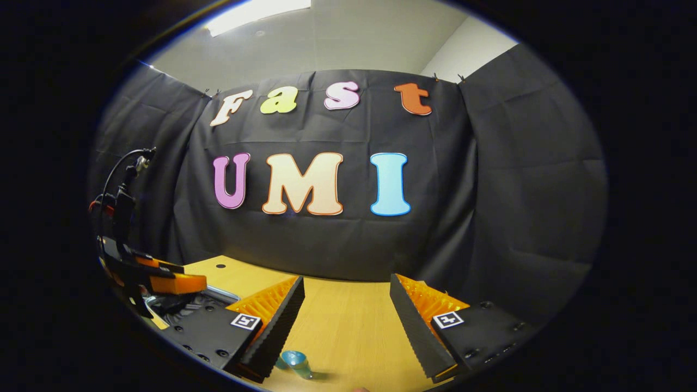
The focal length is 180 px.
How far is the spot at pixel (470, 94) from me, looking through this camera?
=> Roughly 28.0 inches from the viewpoint.
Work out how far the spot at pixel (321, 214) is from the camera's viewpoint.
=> Roughly 30.6 inches from the viewpoint.
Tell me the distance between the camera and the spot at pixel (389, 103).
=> I'd estimate 32.4 inches.
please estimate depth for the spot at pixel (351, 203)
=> 30.8 inches or so.
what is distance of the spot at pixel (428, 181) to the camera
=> Close to 30.2 inches.
